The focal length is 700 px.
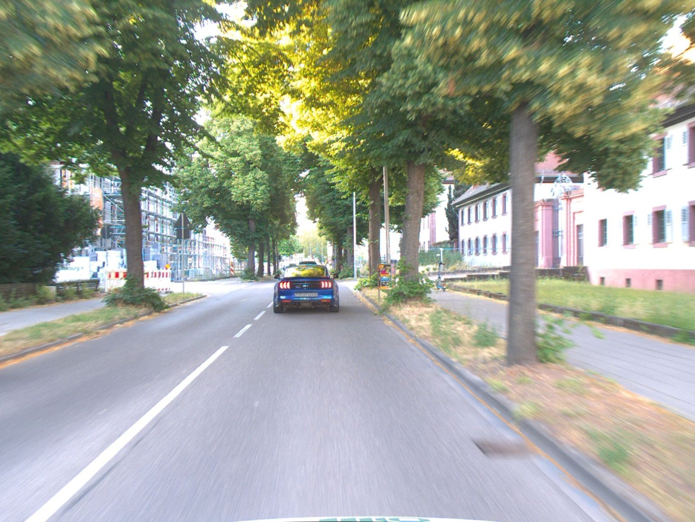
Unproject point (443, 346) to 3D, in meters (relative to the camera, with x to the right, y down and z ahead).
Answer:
(1.58, 1.34, 11.55)

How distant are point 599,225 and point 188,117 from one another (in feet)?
79.4

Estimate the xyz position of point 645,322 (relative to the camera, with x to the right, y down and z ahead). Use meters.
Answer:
(5.60, 1.11, 13.30)

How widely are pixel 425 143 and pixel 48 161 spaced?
44.5 ft

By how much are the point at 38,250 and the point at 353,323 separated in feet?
47.5

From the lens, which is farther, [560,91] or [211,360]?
[211,360]

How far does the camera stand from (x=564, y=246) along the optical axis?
43142 mm

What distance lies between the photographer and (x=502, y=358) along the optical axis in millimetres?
9688

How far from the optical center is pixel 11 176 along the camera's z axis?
88.5ft

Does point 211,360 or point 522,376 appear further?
point 211,360

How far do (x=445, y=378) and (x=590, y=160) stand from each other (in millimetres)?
11509

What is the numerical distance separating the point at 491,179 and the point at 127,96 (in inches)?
453

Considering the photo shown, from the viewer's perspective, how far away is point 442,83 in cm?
896

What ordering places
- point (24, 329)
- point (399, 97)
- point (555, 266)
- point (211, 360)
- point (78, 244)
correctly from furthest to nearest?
point (555, 266) → point (78, 244) → point (24, 329) → point (399, 97) → point (211, 360)

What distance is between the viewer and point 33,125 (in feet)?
71.3

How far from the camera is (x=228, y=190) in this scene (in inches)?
2256

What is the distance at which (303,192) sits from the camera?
68.6 m

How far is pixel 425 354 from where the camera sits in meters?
12.0

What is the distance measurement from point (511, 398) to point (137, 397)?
4.24 metres

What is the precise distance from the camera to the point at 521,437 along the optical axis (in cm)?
641

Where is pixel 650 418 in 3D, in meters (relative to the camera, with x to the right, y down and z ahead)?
(2.70, 1.34, 6.29)

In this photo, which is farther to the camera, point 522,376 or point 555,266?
point 555,266

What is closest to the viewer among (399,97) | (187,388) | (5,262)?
(187,388)
